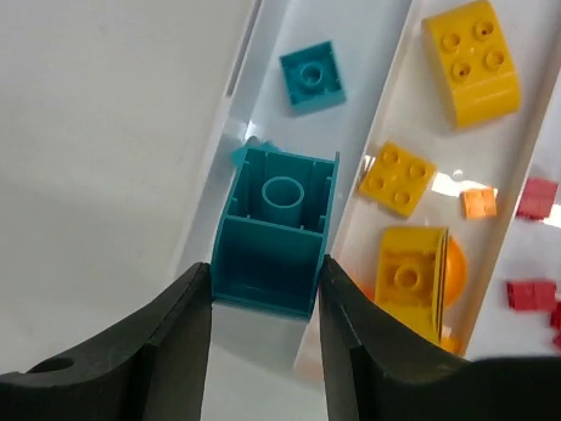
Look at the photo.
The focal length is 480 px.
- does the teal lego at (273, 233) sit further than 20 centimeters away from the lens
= Nope.
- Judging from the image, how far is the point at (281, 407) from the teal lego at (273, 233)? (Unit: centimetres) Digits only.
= 19.4
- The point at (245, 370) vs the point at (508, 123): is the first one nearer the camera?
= Nope.
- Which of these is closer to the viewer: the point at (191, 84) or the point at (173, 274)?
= point at (173, 274)
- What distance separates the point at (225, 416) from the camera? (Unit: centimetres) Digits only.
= 30.7
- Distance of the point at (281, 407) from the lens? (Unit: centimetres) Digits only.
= 29.8
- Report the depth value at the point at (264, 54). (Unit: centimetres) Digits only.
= 29.0
